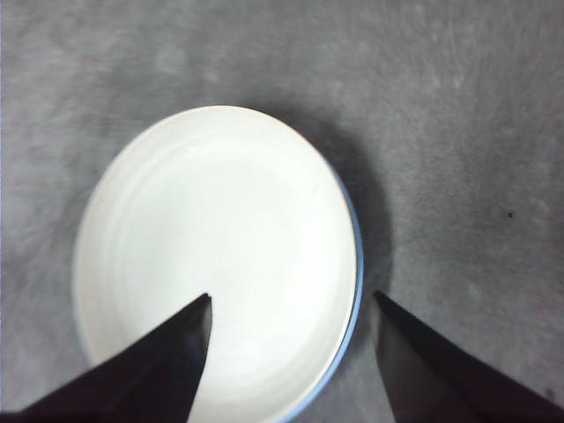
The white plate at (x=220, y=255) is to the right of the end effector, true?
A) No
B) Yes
A

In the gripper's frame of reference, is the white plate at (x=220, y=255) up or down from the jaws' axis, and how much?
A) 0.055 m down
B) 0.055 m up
A

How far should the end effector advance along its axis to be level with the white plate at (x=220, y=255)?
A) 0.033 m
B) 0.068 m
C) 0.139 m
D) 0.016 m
C

